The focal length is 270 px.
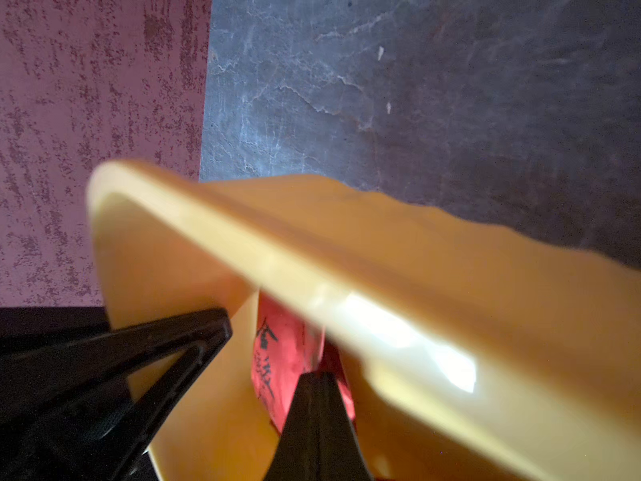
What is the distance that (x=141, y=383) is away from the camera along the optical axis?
0.347 ft

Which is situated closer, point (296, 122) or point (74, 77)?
point (296, 122)

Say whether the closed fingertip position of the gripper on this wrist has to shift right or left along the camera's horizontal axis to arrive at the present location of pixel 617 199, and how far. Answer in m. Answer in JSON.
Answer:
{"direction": "right", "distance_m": 0.108}

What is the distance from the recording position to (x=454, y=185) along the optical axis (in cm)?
13.6

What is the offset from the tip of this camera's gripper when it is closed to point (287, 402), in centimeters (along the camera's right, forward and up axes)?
(-1.4, 3.0, -2.1)

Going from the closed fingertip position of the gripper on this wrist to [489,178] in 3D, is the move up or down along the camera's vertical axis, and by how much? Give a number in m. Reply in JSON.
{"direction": "up", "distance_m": 0.076}

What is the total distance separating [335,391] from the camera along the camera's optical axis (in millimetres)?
83

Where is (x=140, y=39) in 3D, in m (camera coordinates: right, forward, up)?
(-0.208, 0.303, 0.217)

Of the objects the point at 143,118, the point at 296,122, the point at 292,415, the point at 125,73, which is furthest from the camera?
the point at 143,118

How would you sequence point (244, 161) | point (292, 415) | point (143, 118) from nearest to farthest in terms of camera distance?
point (292, 415) < point (244, 161) < point (143, 118)

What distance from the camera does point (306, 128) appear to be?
0.687 feet

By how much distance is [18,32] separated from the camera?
24.6 cm

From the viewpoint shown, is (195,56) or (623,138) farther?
(195,56)

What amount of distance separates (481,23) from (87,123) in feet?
1.306

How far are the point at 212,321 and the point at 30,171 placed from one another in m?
0.357

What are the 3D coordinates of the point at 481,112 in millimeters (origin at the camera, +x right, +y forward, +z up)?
(75, 127, 56)

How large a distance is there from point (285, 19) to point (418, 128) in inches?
5.71

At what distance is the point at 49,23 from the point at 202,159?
0.580 feet

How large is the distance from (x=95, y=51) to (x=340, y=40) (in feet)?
0.949

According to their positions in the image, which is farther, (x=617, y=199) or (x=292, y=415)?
(x=617, y=199)

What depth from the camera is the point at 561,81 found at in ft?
0.349

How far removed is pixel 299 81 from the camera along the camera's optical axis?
208mm

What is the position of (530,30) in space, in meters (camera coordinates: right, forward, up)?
(0.086, 0.111, 0.080)

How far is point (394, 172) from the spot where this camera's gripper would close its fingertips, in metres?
0.118

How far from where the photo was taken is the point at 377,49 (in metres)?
0.159

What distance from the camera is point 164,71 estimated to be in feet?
1.092
